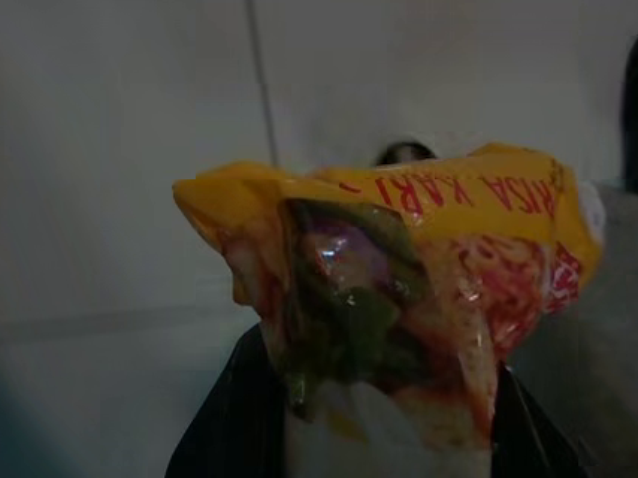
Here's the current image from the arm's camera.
Question: Depth to pixel (417, 184), please. Tell me briefly.
Answer: Roughly 7.7 cm from the viewpoint.

Question: How far back from the lens is pixel (209, 410)? Answer in a sentence.
Answer: I'd say 7.4 cm.

Question: What depth would a depth sensor at the camera report for pixel (440, 457)? Answer in a sentence.
Answer: Pixel (440, 457) sits about 6.6 cm away.

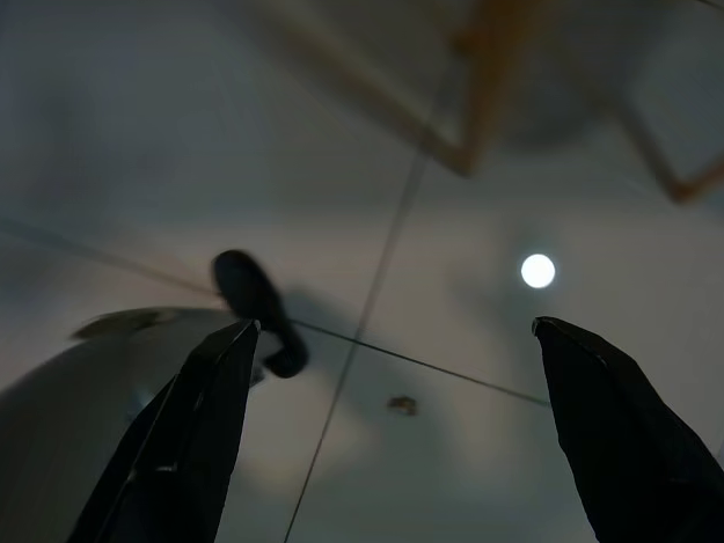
Question: Depth to pixel (228, 270), please. Tell me briefly.
Answer: Roughly 62.5 cm from the viewpoint.

Question: How far back from the lens is pixel (180, 379)? Answer in a sentence.
Answer: I'd say 8.4 cm.

Question: What depth would a depth sensor at the camera report for pixel (295, 318)? Answer in a sentence.
Answer: Pixel (295, 318) sits about 64.3 cm away.

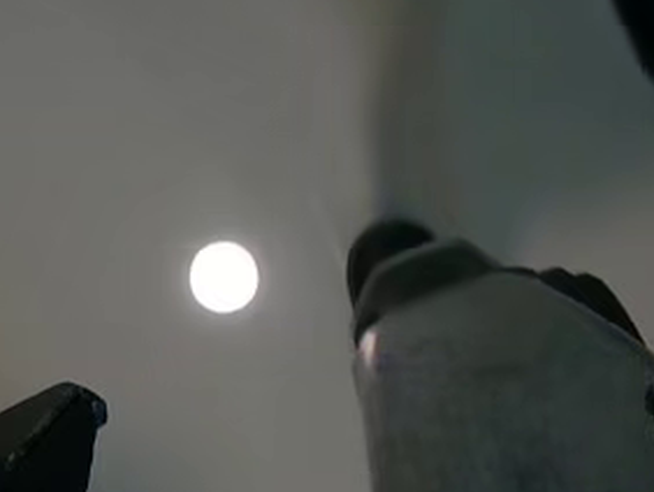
Question: Depth to pixel (437, 156), please. Tell me briefly.
Answer: Roughly 58.2 cm from the viewpoint.

Question: How far back from the lens is pixel (349, 38)? Answer in a sentence.
Answer: I'd say 57.4 cm.

Question: What depth would a depth sensor at the camera report for pixel (191, 140)? Answer in a sentence.
Answer: Pixel (191, 140) sits about 58.6 cm away.

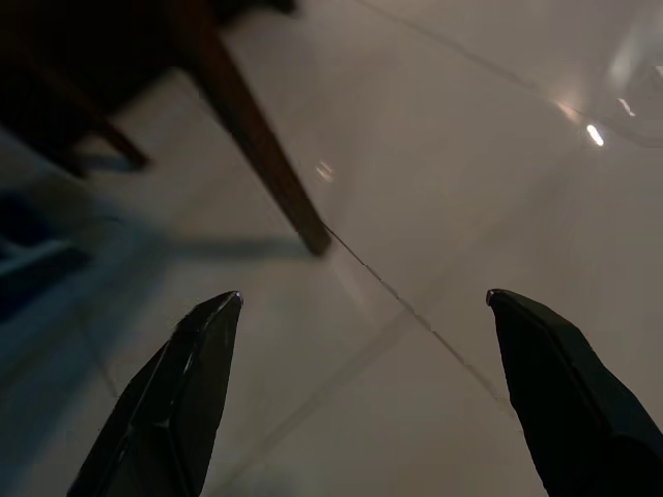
Question: Depth to pixel (77, 269), please. Tell me briefly.
Answer: Roughly 89.0 cm from the viewpoint.

Question: How far back from the lens is pixel (109, 456)? Answer in a sentence.
Answer: I'd say 6.4 cm.

Question: What depth would a depth sensor at the camera report for pixel (442, 182)? Answer in a sentence.
Answer: Pixel (442, 182) sits about 80.1 cm away.

